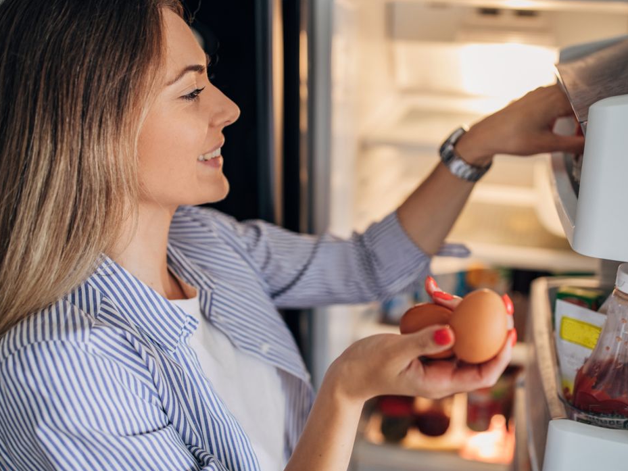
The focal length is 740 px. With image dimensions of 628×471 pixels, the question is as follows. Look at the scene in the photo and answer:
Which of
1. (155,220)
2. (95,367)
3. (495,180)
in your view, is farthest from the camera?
(495,180)

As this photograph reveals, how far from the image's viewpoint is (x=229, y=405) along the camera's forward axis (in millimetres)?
1060

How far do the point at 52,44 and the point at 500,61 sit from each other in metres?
1.16

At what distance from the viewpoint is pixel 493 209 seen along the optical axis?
2.10 m

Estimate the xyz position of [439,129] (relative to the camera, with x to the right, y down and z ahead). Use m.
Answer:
(0.31, -0.26, 1.79)

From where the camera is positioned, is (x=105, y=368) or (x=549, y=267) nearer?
(x=105, y=368)

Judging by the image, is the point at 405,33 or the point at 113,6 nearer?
the point at 113,6

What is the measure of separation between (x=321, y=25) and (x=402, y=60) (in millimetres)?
595

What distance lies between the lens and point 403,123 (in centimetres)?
187

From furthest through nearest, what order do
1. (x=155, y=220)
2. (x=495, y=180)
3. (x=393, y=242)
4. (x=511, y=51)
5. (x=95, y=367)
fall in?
(x=495, y=180) → (x=511, y=51) → (x=393, y=242) → (x=155, y=220) → (x=95, y=367)

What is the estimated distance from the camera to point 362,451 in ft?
6.04

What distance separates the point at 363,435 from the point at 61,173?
1.23 meters

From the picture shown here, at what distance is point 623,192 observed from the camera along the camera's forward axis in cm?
72

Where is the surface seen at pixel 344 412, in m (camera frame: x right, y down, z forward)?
(0.03, 0.20, 0.84)

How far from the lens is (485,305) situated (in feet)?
2.56

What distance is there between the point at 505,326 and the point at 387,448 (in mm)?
1138

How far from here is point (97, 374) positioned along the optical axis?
810 mm

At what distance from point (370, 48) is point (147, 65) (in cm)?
90

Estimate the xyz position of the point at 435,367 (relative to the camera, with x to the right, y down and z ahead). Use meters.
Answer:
(0.13, 0.15, 0.80)

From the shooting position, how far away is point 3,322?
896mm

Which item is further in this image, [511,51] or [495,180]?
[495,180]

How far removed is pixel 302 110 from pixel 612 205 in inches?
28.6

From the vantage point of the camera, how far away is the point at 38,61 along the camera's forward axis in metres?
0.89
